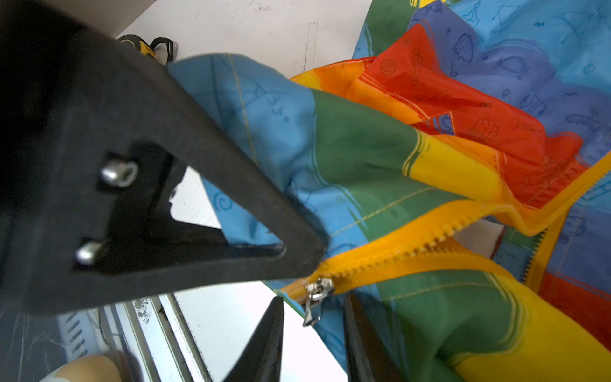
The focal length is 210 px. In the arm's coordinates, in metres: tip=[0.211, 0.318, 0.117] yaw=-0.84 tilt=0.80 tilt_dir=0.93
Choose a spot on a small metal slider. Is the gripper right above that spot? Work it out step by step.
Small metal slider: at (321, 288)
Going straight down, the gripper lands at: (310, 307)
Error right in the image ~ 0.007 m
Error up in the image ~ 0.009 m
Image right, in the arm's axes = (cos(yaw), sin(yaw)) = (cos(-0.84), sin(-0.84)) = (0.667, -0.745)
Image up, in the arm's axes = (-sin(yaw), cos(yaw)) = (0.745, 0.667)
Move = error right * image right + error up * image up = 0.007 * (0.667, -0.745) + 0.009 * (0.745, 0.667) = (0.011, 0.001) m
Target = tip + move = (0.211, 0.318) + (0.011, 0.001) = (0.222, 0.319) m
Distance to move = sqrt(0.011**2 + 0.001**2) = 0.011 m
Lined up (within 0.02 m)? 0.011 < 0.02, so yes
